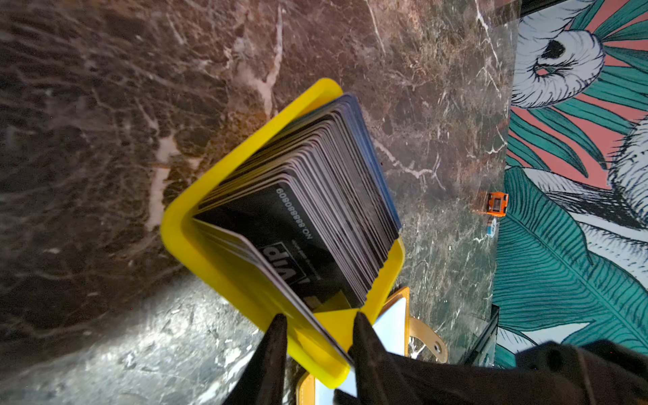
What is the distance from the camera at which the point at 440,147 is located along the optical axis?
0.960 feet

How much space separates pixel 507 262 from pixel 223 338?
29.31 inches

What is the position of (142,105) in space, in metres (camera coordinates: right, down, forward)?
(-0.072, -0.035, 0.094)

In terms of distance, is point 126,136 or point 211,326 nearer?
point 126,136

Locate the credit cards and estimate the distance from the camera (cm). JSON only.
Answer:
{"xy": [332, 181], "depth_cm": 10.4}

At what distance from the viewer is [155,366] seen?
0.10m

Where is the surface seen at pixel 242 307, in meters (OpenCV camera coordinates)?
(-0.029, 0.040, 0.087)

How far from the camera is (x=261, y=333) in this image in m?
0.14

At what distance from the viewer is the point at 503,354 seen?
62.1 cm

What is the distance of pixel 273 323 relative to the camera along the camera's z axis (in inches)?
3.36

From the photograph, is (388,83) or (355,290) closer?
(355,290)

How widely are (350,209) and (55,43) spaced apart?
0.410 feet

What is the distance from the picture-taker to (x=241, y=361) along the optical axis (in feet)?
0.44

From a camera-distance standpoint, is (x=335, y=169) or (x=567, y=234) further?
(x=567, y=234)

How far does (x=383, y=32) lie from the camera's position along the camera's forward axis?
7.65 inches

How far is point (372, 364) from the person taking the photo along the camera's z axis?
0.219 ft

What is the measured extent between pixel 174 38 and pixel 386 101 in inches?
6.50

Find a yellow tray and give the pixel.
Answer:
(182, 224)

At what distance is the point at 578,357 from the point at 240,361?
152 millimetres
